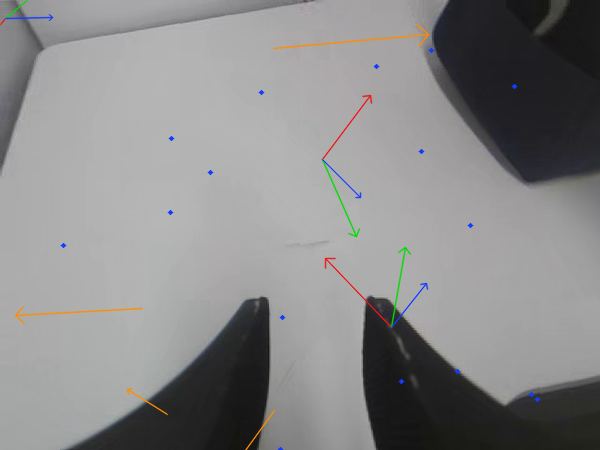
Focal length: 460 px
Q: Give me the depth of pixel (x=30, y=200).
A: 44.1 cm
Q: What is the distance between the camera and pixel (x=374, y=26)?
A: 54.5 cm
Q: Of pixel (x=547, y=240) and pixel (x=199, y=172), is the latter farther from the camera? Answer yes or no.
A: yes
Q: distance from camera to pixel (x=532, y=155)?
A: 39.4 cm
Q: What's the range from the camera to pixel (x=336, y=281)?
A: 36.3 cm
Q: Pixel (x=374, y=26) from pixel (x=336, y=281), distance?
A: 33.2 cm
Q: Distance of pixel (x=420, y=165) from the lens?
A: 42.0 cm
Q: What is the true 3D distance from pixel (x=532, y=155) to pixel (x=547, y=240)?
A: 7.8 cm
